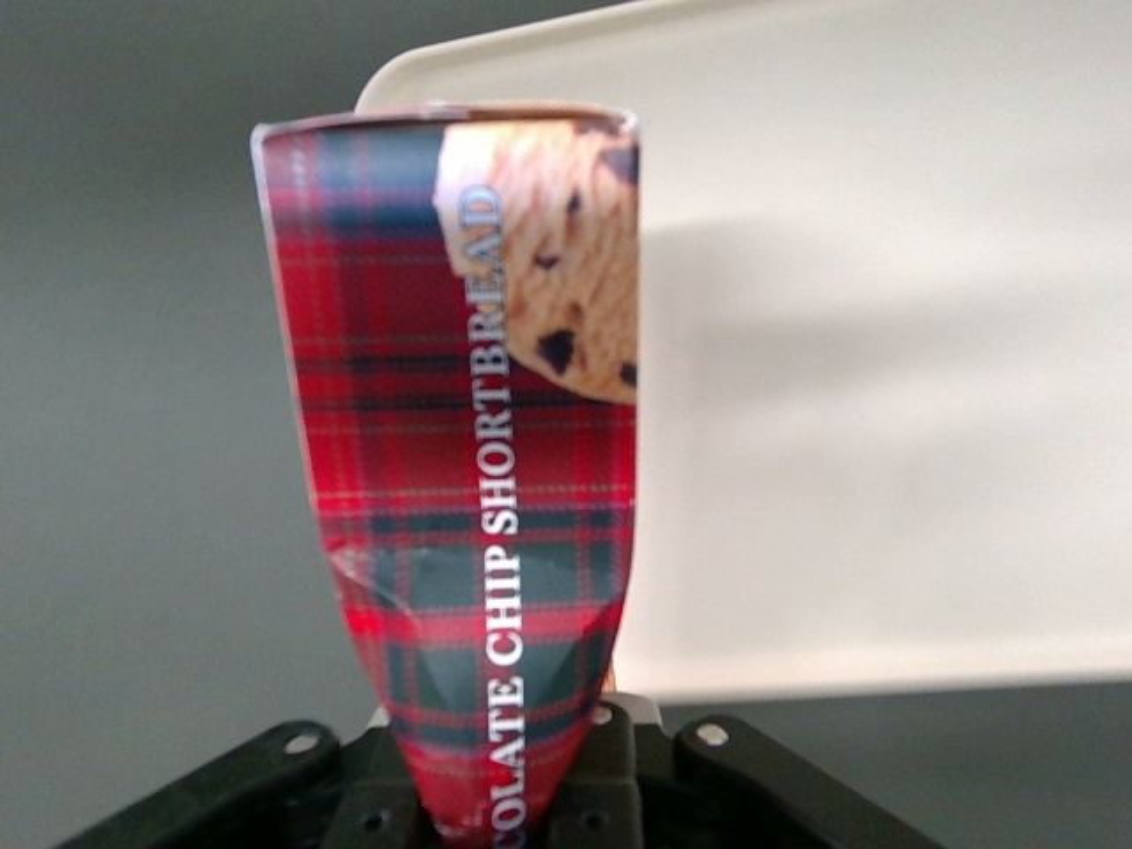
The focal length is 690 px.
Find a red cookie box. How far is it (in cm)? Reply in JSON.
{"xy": [480, 480], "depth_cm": 7.8}
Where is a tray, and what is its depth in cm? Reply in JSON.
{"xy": [885, 354], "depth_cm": 28.7}
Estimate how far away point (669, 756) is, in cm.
11.1
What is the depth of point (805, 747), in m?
0.324
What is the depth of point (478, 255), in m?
0.072
